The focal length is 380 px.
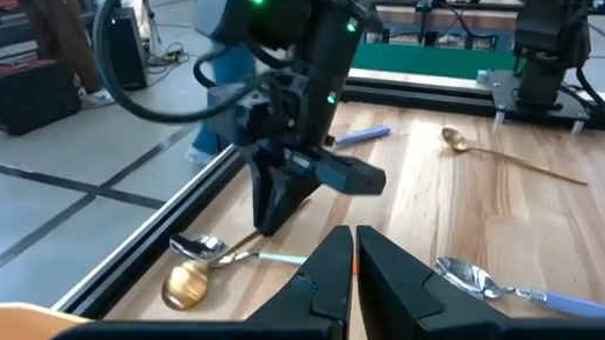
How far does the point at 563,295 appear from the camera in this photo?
28.3 cm

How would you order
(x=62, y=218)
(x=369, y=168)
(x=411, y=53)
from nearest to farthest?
(x=369, y=168) → (x=411, y=53) → (x=62, y=218)

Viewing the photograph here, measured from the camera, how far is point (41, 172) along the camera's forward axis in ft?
7.322

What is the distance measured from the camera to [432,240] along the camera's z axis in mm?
344

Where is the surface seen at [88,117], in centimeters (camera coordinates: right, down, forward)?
(-160.5, -39.3, 290.5)

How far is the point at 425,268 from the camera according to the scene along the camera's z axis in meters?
0.075

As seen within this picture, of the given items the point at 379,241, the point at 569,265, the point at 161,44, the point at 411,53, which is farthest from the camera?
the point at 161,44

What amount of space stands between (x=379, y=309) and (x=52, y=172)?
8.524 ft

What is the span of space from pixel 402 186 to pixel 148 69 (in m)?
3.949

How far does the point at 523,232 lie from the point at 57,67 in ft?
10.686

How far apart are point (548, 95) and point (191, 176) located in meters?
1.901

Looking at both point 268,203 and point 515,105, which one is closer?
point 268,203

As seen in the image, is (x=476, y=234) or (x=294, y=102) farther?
(x=476, y=234)

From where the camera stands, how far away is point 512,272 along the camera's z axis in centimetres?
30.7

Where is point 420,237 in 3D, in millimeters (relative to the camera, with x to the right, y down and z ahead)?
(112, 64, 349)

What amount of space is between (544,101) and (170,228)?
1.776 ft

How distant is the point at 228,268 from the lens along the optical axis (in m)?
0.323

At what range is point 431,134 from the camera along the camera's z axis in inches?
20.93

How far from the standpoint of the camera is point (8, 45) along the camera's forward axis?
311.3 cm

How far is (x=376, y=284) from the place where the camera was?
3.05 inches

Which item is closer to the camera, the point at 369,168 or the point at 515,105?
the point at 369,168

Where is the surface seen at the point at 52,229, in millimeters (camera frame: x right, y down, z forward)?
(-1159, 276, 1788)

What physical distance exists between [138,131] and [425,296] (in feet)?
9.403
